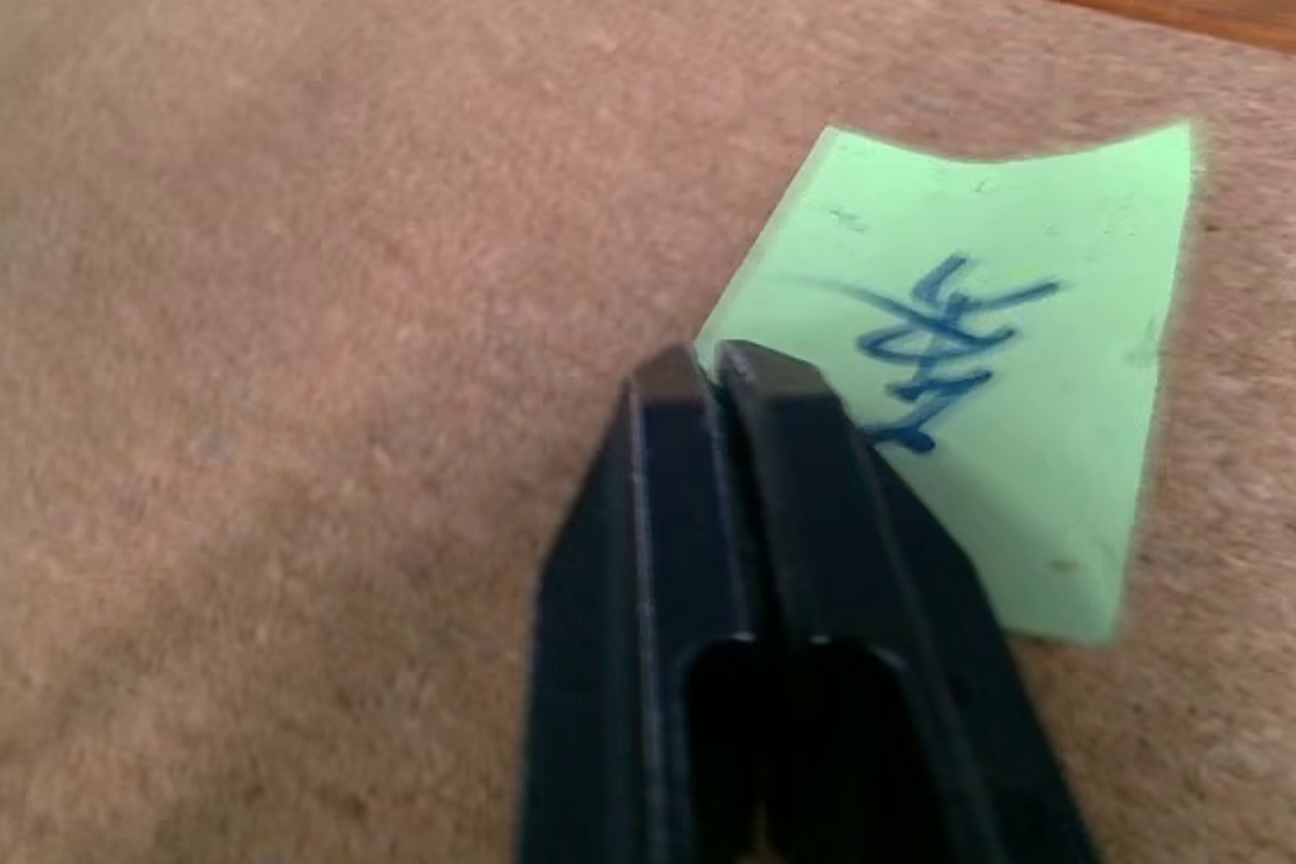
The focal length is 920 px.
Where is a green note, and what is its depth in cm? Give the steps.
Pixel: (985, 375)
Edge pixels: (712, 311), (1159, 388)
Size in the image = sqrt((1159 - 712)^2 + (388 - 311)^2) = 454 px
Real size ≈ 5.0 cm
Distance = focal length * real size / size in the image = 920 * 5.0 / 454 = 10.1 cm
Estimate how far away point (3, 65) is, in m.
0.173
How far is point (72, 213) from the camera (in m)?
0.139
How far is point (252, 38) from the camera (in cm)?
17.0
